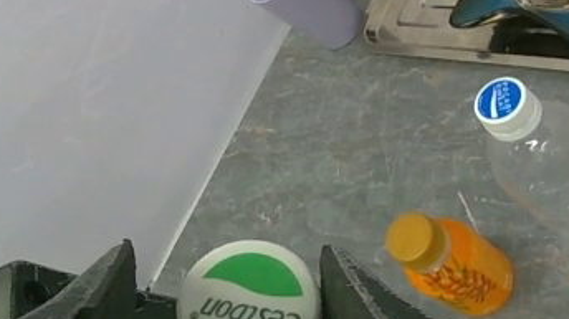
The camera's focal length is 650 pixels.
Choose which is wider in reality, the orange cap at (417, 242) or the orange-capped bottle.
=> orange-capped bottle
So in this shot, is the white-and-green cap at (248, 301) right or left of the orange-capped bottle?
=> left
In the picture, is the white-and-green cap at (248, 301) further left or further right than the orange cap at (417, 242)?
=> left
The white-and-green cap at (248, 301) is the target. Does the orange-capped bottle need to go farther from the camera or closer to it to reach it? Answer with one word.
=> closer
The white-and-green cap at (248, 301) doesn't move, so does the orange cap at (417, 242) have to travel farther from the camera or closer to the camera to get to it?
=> closer
